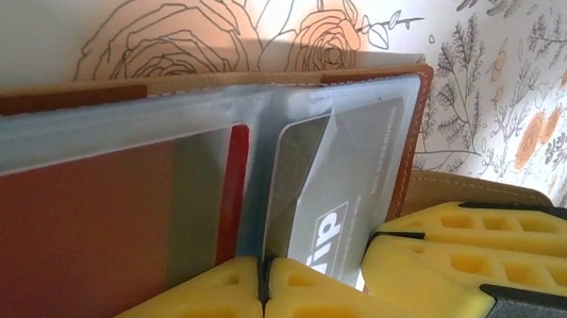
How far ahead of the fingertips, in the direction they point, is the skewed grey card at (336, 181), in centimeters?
Roughly 1.5 centimeters ahead of the tips.
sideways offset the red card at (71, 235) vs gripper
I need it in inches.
1.2 inches to the left or so.
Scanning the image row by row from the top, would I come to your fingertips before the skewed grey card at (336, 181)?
No.
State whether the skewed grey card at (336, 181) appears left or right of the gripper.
I'm going with right.
